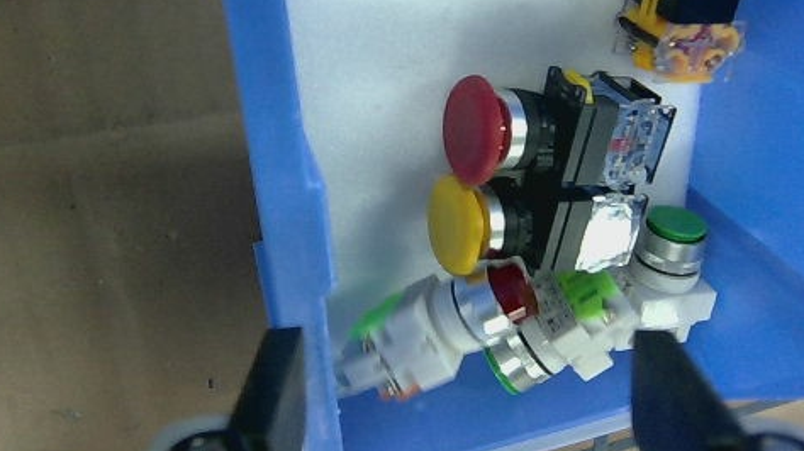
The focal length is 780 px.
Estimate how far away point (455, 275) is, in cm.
29.4
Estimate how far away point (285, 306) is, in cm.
19.1
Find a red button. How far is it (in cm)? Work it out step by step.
Pixel: (477, 117)
Opposite edges: (476, 75), (476, 183)
Apparent size = 183 - 75 = 108 px
Real size ≈ 3.8 cm
Depth = focal length × real size / apparent size = 780 × 3.8 / 108 = 27.4 cm
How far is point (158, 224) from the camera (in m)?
0.310
